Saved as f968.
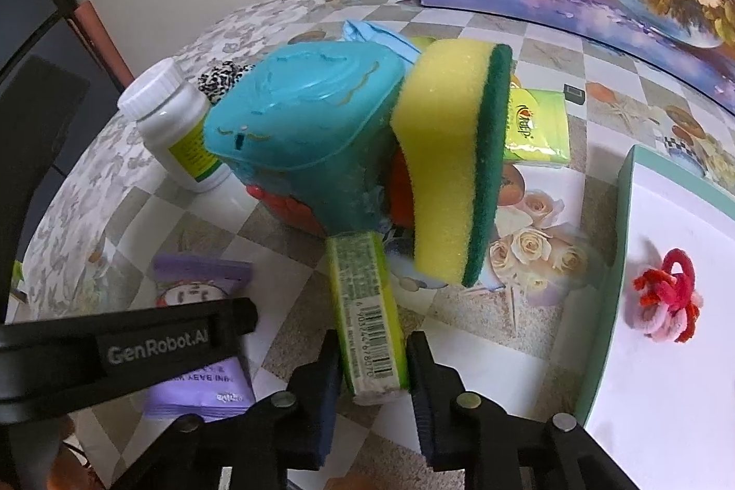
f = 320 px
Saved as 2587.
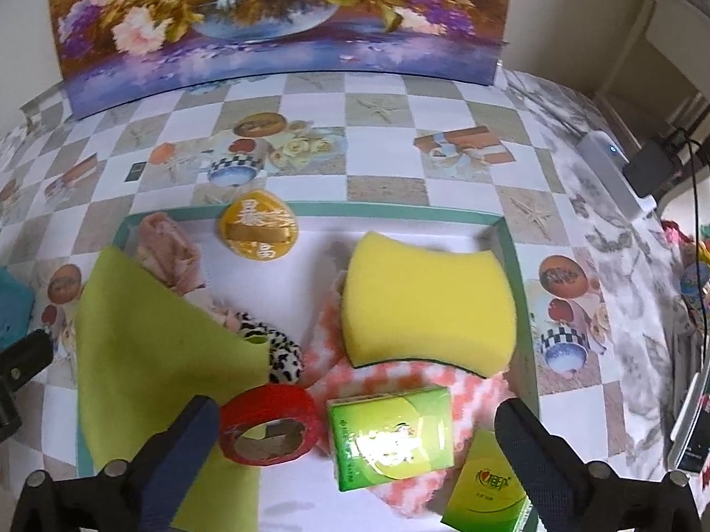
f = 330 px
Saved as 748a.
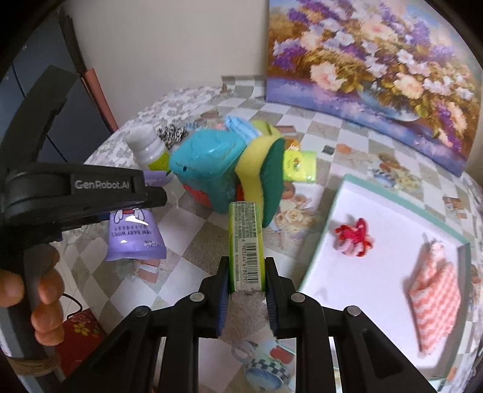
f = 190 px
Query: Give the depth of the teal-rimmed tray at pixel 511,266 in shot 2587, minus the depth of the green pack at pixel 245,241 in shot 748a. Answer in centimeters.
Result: 9.7cm.
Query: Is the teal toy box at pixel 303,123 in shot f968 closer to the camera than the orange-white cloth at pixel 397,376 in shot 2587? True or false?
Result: True.
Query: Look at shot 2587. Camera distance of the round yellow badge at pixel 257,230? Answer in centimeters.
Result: 20.2cm.
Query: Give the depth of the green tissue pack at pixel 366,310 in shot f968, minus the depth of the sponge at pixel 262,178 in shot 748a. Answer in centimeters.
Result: -5.9cm.
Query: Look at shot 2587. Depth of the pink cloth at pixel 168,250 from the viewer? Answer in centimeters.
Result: 15.7cm.
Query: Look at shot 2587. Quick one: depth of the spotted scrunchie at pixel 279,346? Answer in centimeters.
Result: 18.3cm.
